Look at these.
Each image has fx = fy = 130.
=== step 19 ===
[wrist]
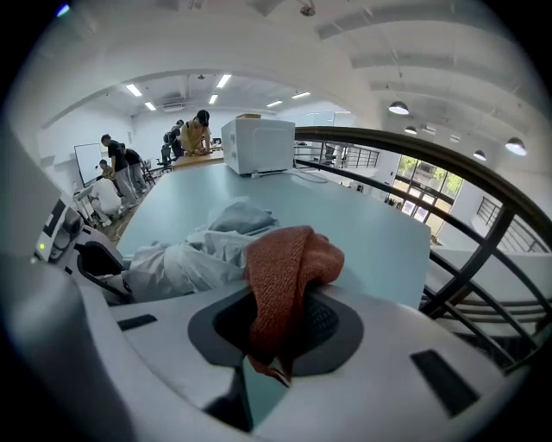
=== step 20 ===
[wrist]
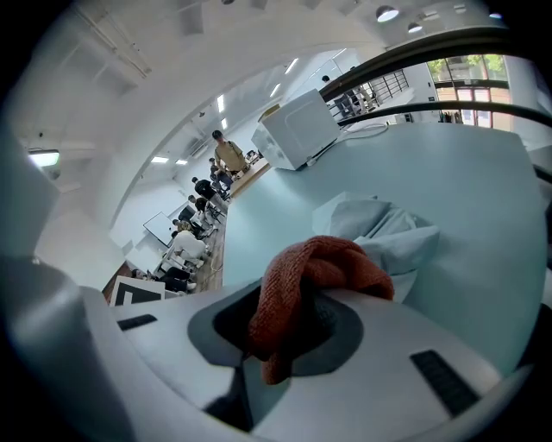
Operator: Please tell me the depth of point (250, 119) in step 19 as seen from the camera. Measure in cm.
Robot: Relative to the camera, point (250, 119) in step 19 sits at a depth of 45.2 cm.
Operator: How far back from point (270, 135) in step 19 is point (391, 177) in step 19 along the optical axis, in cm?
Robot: The depth of point (391, 177) in step 19 exceeds that of point (270, 135) in step 19 by 380.9 cm.
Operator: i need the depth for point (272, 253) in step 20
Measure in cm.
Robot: Seen from the camera, point (272, 253) in step 20 lies at a depth of 29.2 cm.
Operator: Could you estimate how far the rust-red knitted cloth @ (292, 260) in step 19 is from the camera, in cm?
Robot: Looking through the camera, the rust-red knitted cloth @ (292, 260) in step 19 is about 8.5 cm away.
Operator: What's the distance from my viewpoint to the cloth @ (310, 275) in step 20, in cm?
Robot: The scene depth at the cloth @ (310, 275) in step 20 is 7.9 cm.
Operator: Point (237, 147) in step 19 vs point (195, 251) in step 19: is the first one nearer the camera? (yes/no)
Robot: No.
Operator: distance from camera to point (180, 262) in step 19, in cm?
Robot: Point (180, 262) in step 19 is at a depth of 11.6 cm.
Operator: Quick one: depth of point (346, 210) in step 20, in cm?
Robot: The z-distance from the camera to point (346, 210) in step 20 is 12.3 cm.
